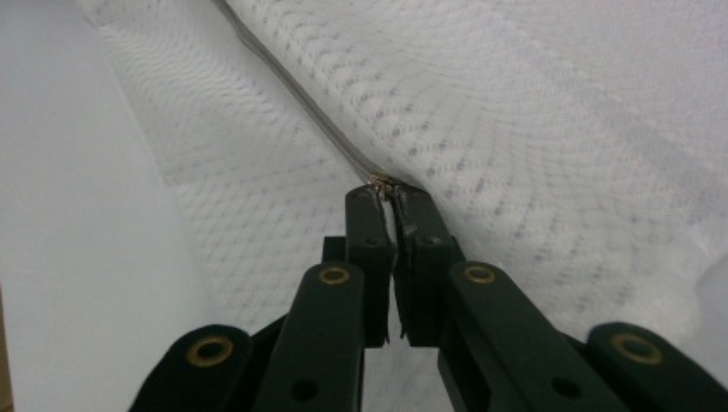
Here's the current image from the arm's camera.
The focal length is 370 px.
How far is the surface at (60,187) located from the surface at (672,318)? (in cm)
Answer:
23.9 centimetres
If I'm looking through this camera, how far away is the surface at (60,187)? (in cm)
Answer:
17.3 centimetres
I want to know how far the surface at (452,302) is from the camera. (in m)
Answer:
0.069 metres
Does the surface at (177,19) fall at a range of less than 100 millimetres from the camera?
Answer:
No
